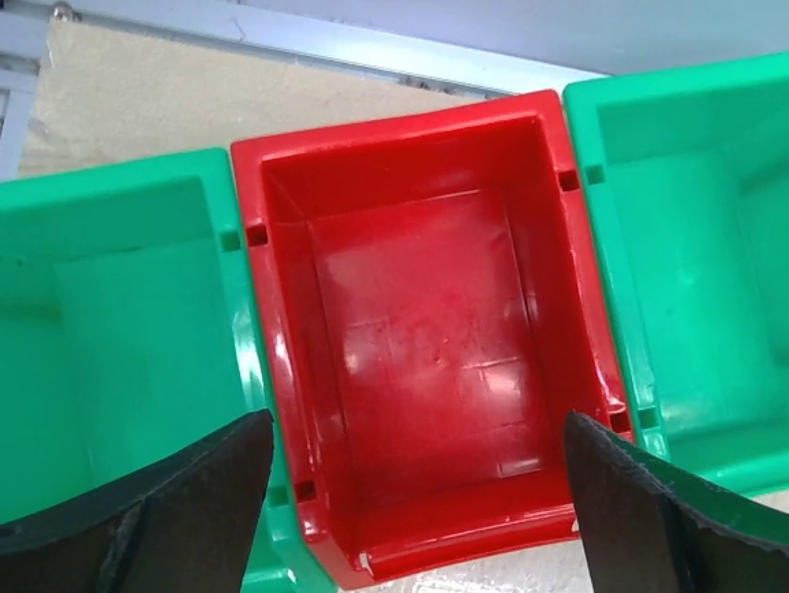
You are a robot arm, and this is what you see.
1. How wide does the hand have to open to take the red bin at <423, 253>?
Approximately 11.8 cm
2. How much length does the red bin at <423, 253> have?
Approximately 17.4 cm
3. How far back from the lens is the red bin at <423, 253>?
Approximately 26.4 cm
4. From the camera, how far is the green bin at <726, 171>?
Approximately 27.2 cm
